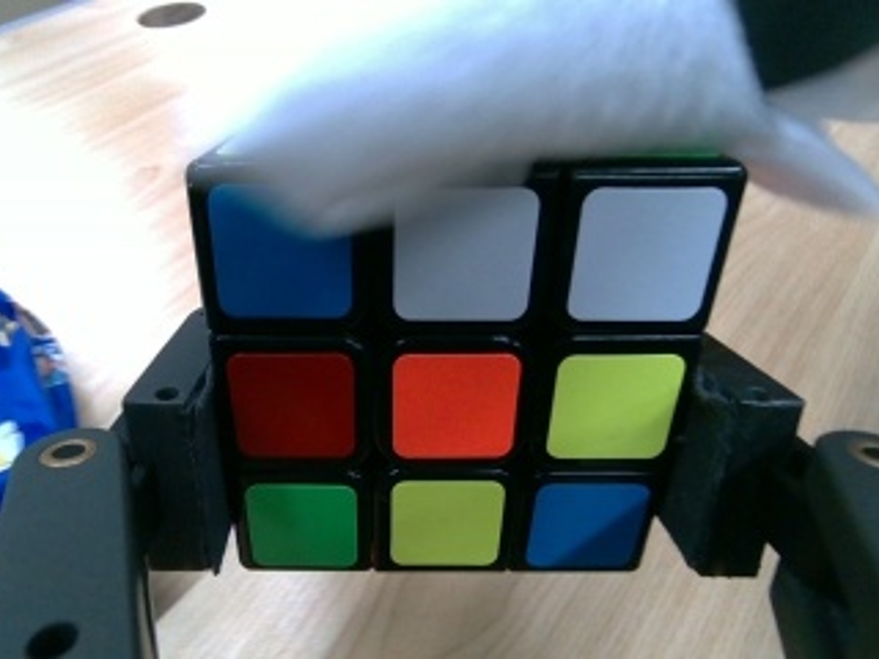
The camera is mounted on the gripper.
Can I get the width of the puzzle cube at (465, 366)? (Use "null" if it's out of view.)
0.058 m
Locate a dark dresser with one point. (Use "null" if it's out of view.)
null
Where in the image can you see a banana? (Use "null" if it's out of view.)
null
